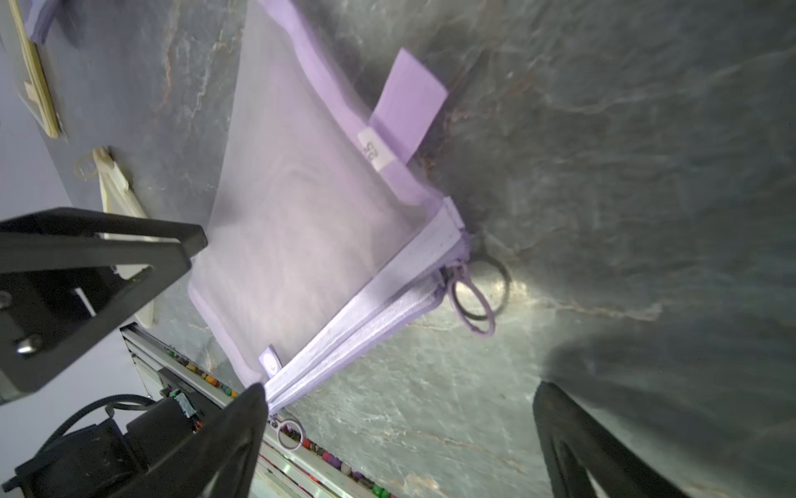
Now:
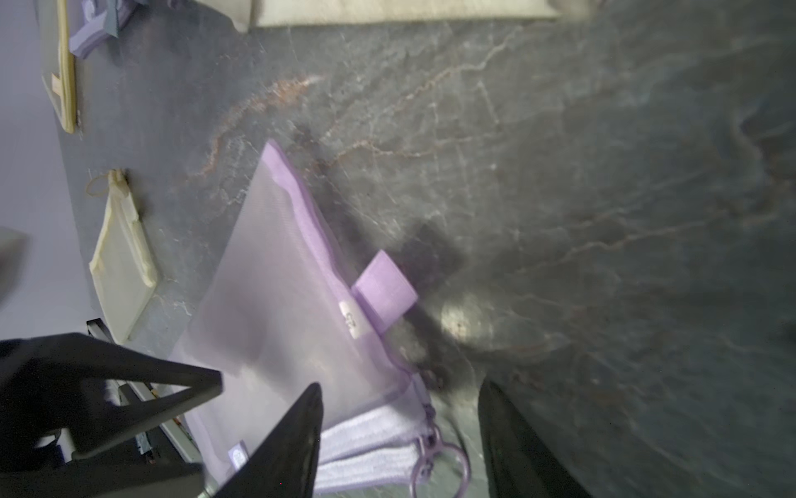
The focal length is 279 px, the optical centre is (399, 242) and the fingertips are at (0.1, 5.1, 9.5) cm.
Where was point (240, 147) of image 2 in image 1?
[186, 49]
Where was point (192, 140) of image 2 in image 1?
[149, 71]
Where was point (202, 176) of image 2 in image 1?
[165, 104]
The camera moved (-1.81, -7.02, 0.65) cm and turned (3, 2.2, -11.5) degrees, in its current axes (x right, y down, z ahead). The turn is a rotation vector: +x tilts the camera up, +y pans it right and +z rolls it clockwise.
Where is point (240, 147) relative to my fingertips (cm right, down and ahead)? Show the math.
Same point in image 1: (186, 49)
Lens distortion: small
With the camera's turn undone = (186, 49) rotated by (-3, -2.2, 11.5) degrees = (219, 26)
Parallax in y = 26 - 147 = -121 px
Pixels from centre = 26 - 242 = -216 px
Depth = (focal length × move down - pixels from centre × move ahead) / parallax = (279 × (-7.02) - (-216) × 0.65) / (-121) = (-1958.58 - (-140.4)) / (-121) = -1818.18 / (-121) = 15.0 cm
Right of the camera ≈ -8.6 cm
Down from the camera ≈ -4.7 cm
Offset = (right, down, depth) - fingertips = (-8.6, -4.7, 15.0) - (0.1, 5.1, 9.5) = (-8.7, -9.8, 5.5) cm
Would the fingertips close on that exact spot? no
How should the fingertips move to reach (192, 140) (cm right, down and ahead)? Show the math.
Same point in image 1: (149, 71)
Lens distortion: small
With the camera's turn undone = (149, 71) rotated by (-3, -2.2, 11.5) degrees = (177, 39)
Parallax in y = 39 - 140 = -101 px
Pixels from centre = 39 - 242 = -203 px
Depth = (focal length × move down - pixels from centre × move ahead) / parallax = (279 × (-7.02) - (-203) × 0.65) / (-101) = (-1958.58 - (-131.95)) / (-101) = -1826.63 / (-101) = 18.1 cm
Right of the camera ≈ -13.4 cm
Down from the camera ≈ -6.2 cm
Offset = (right, down, depth) - fingertips = (-13.4, -6.2, 18.1) - (0.1, 5.1, 9.5) = (-13.5, -11.3, 8.6) cm
Would the fingertips close on that exact spot? no
